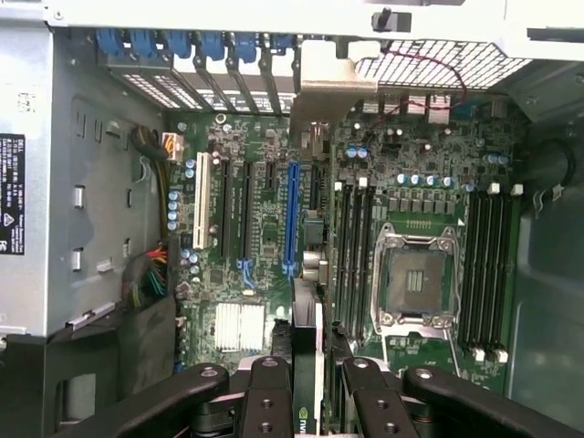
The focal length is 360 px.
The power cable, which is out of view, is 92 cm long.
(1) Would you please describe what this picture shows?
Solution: A black gripper holds a graphics card over the green motherboard inside an open computer case.
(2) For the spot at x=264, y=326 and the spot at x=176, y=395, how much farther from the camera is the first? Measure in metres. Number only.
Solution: 0.247
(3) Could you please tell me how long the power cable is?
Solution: The power cable is 92 cm long.
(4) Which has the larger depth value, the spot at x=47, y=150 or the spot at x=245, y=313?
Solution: spot at x=245, y=313
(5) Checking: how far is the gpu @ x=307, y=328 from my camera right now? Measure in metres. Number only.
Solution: 0.129
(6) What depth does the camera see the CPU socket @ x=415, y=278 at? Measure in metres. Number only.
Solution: 0.328
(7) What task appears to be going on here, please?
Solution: Installing or removing a graphics card
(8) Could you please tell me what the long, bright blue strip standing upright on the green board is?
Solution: It is an expansion card slot.
